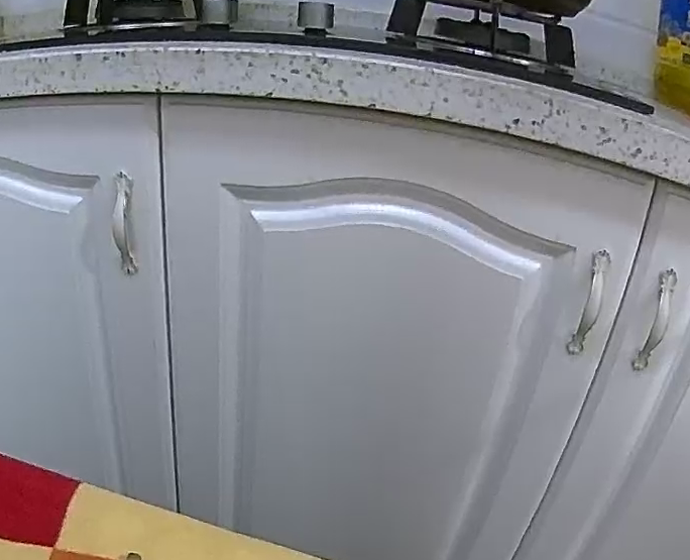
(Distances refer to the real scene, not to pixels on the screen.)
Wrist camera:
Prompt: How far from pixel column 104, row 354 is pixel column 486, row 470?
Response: ~17.9 inches

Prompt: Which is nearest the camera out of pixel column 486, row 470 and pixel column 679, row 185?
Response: Closer: pixel column 679, row 185

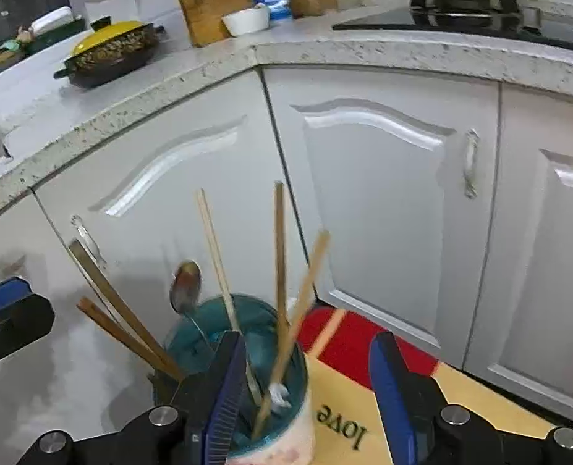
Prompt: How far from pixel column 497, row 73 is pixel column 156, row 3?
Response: ~35.9 inches

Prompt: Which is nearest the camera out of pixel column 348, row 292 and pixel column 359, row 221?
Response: Closer: pixel column 359, row 221

